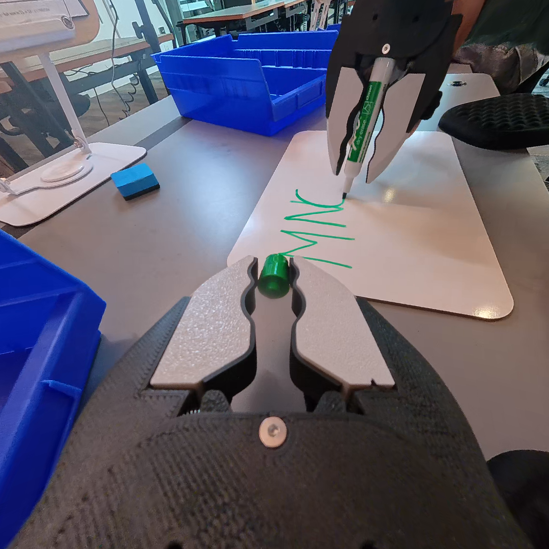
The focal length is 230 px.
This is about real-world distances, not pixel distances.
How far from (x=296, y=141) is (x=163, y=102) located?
0.461 m

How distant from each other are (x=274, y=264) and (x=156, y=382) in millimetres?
83

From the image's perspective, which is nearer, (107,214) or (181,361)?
(181,361)

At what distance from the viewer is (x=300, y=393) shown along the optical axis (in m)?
0.148

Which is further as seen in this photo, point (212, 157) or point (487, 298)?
point (212, 157)

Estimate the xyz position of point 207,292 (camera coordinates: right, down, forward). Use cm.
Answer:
(-2.8, 0.8, 9.7)

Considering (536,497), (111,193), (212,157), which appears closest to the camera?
(536,497)

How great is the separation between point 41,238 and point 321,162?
368mm

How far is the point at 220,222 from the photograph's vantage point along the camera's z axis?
0.869 feet

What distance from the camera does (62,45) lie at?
297mm

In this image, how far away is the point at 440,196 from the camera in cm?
25.4

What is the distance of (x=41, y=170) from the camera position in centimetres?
39.3

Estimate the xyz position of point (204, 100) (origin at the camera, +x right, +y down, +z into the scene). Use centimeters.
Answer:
(-13.3, -32.8, 43.5)

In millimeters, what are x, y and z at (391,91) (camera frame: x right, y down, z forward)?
(102, -159, 200)

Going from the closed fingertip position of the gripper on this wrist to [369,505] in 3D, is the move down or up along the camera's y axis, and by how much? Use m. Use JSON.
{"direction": "down", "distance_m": 0.049}

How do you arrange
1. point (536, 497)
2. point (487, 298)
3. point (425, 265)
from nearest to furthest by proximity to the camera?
point (536, 497) < point (487, 298) < point (425, 265)

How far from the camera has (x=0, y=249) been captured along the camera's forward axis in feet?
0.410

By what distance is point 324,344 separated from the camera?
0.245 feet

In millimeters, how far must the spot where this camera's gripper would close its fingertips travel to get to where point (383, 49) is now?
199

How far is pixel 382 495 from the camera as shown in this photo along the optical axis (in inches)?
1.63

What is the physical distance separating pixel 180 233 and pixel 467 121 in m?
0.418

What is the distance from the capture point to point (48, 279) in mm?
144

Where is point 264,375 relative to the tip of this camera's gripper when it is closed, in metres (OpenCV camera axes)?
(-0.007, 0.077, 0.012)

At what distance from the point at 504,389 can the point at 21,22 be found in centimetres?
57.1

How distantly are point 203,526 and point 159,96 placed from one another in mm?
4531

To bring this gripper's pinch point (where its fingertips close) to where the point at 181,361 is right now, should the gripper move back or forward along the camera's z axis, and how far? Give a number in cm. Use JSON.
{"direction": "back", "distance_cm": 7.5}
